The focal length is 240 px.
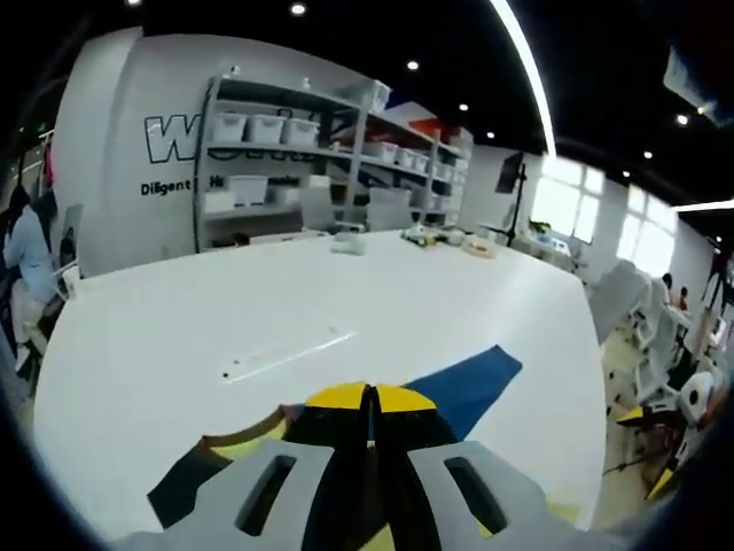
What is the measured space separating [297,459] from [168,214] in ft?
8.248

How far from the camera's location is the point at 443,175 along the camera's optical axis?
365.3cm

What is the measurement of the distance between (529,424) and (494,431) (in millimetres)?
74

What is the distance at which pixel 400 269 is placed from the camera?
0.853 metres

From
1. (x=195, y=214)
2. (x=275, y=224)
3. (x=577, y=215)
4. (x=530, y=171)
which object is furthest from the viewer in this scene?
(x=530, y=171)

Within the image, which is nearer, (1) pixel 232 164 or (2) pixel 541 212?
(1) pixel 232 164

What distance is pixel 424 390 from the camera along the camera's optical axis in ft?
1.136

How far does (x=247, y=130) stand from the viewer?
5.160 feet

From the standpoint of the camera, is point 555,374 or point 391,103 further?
point 391,103

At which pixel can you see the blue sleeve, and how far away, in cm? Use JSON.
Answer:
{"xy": [465, 385], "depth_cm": 36.3}

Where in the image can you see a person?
(25, 253)

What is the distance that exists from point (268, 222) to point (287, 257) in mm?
1877

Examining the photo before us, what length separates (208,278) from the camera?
0.564 m

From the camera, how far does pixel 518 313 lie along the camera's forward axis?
2.113 ft

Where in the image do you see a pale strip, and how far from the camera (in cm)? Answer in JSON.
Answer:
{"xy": [287, 350], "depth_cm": 39.1}

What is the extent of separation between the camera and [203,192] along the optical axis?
1.404 metres

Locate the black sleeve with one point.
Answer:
(184, 488)

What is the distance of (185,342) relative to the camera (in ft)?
1.103

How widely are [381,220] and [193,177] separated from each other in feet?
6.022

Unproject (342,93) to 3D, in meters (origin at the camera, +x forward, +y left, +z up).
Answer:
(2.385, 0.360, 2.227)

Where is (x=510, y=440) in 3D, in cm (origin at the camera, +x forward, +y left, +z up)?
(25.4, -20.6, -24.5)
